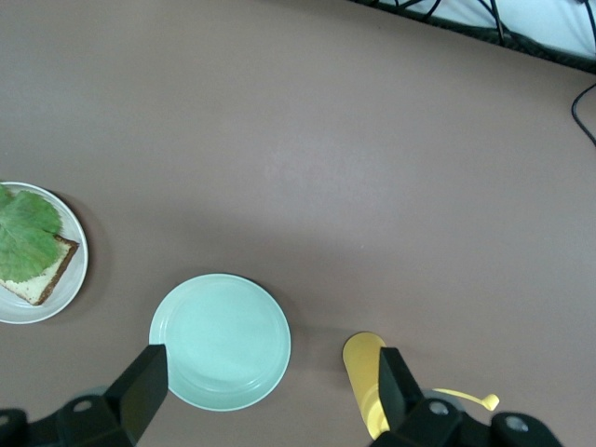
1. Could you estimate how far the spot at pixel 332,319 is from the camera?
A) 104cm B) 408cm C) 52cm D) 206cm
C)
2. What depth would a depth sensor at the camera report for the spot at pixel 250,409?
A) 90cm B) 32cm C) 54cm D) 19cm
C)
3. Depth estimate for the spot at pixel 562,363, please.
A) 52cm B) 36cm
A)
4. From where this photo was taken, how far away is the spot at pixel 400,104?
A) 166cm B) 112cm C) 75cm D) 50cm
D)
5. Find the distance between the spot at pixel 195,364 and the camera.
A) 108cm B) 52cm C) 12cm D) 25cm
B)
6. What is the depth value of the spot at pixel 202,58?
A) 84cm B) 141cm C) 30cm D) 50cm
D)
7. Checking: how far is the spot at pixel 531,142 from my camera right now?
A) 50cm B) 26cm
A)
